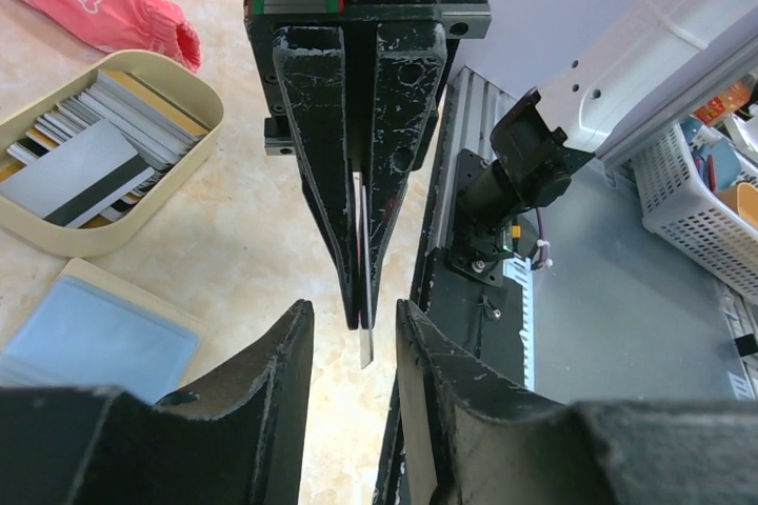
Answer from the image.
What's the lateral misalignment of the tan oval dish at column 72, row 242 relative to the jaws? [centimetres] left 17.9 cm
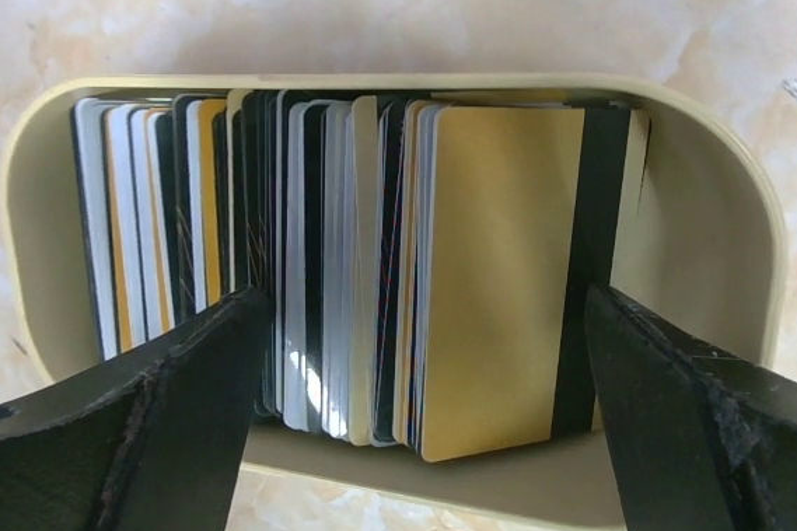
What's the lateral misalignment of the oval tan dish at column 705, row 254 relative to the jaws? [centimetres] right 7.1 cm
